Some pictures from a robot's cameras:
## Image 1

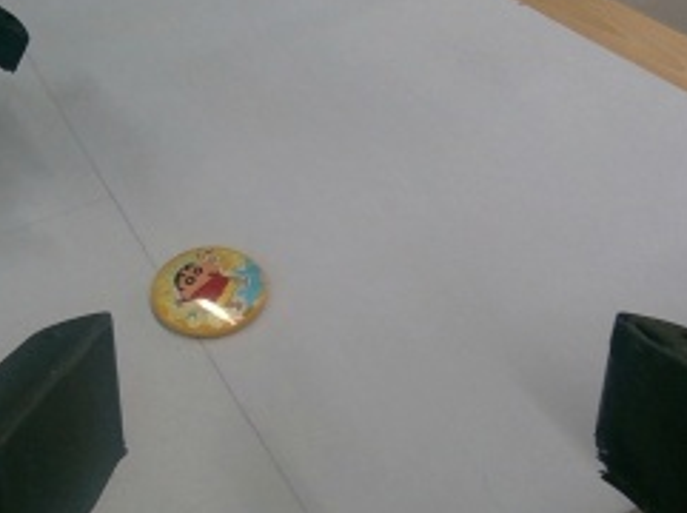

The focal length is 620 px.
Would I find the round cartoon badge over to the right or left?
left

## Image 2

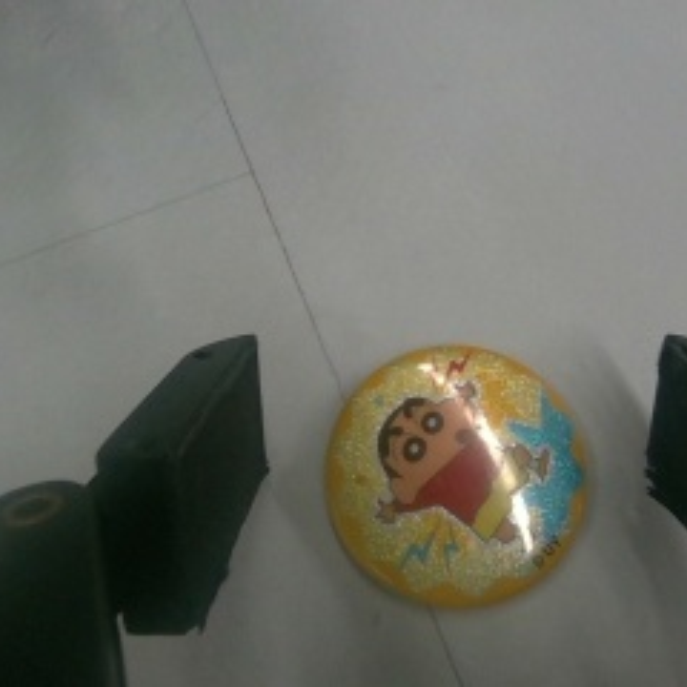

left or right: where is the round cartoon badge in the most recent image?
right

